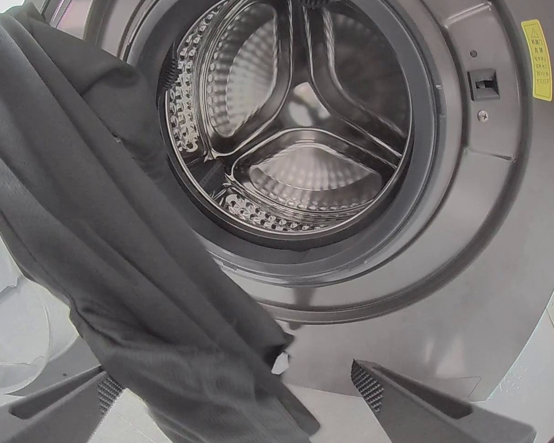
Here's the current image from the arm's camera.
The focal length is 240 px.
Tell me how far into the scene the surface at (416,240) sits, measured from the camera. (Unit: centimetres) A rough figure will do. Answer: About 20 centimetres.
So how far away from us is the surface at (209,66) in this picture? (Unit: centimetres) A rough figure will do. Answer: Maybe 45 centimetres.
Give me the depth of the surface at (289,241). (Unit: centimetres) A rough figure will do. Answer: 32 centimetres from the camera.
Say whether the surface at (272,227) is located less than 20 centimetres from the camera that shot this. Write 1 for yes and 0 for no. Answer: 0
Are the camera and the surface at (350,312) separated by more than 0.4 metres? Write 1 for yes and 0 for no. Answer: 0
